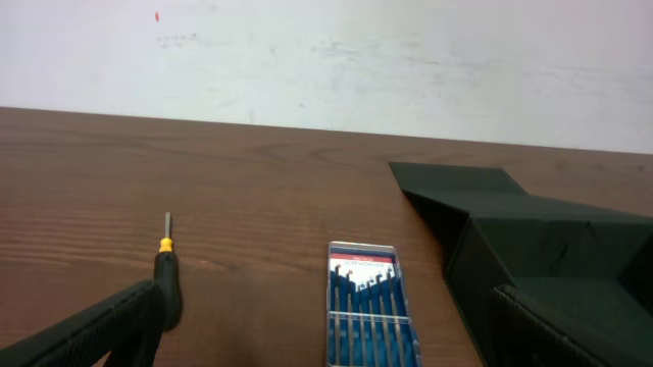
distance camera to the point at (216,305): 11.0 inches
measured depth of the point at (461,188): 19.2 inches
camera-to-point at (523,38) distance: 21.6 inches
